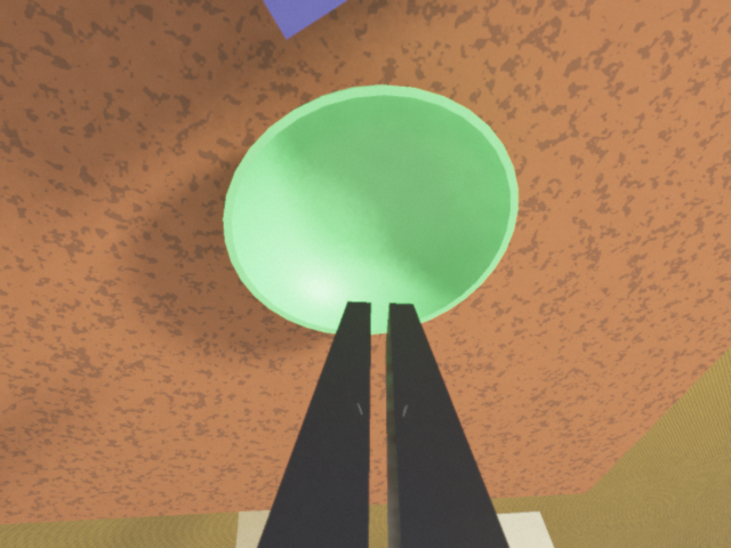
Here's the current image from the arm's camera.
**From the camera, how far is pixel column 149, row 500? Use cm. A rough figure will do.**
36

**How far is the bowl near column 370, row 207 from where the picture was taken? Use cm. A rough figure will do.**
21

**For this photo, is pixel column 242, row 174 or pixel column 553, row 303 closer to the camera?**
pixel column 242, row 174

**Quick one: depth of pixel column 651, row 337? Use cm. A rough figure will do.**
31

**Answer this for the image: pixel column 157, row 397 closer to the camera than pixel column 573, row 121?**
no

